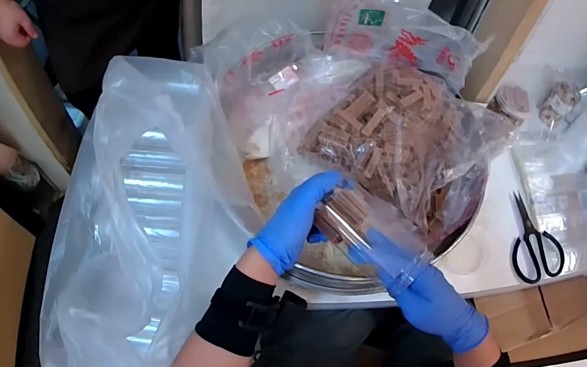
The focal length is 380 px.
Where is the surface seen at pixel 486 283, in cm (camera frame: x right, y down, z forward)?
(30.4, 17.4, 53.8)

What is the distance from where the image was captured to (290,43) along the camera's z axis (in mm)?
638

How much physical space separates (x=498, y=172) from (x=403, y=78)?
0.266m

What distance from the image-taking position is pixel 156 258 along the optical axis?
0.419 metres

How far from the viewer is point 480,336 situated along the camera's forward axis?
0.349m

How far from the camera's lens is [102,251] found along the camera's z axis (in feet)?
1.535

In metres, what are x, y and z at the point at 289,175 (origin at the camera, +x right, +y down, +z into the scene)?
(-0.007, -0.012, 0.594)

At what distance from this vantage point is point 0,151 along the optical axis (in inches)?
32.12

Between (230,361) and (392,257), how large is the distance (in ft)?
0.702

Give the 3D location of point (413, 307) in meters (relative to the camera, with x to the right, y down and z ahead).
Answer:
(0.125, 0.137, 0.376)

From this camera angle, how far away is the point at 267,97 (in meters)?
0.639

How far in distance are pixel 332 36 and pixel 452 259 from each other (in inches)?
17.41

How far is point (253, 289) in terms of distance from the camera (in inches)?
16.28

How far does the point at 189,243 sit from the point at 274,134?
0.209 meters

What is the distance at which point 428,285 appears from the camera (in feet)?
1.237

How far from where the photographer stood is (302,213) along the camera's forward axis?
41.3 centimetres

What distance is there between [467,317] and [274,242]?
0.753 feet
